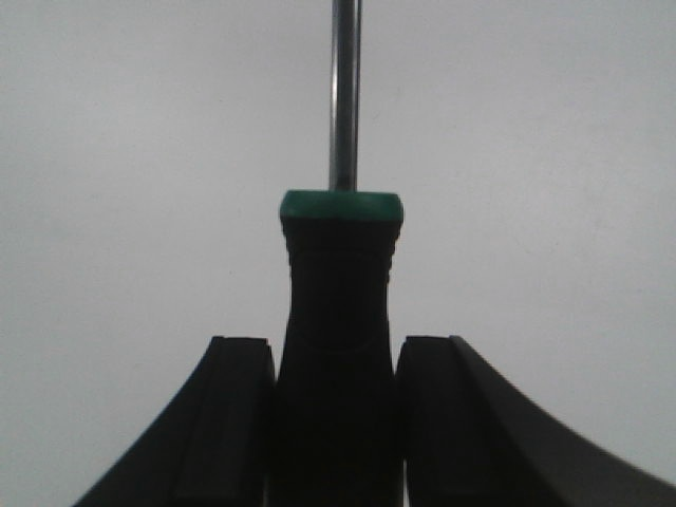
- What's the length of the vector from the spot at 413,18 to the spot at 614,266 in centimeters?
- 25.3cm
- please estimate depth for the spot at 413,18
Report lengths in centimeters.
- 44.1cm
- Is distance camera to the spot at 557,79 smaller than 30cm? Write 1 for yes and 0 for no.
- 0
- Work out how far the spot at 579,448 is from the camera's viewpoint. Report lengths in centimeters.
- 7.2cm
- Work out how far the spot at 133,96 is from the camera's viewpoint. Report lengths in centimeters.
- 41.5cm
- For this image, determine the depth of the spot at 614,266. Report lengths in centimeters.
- 36.8cm
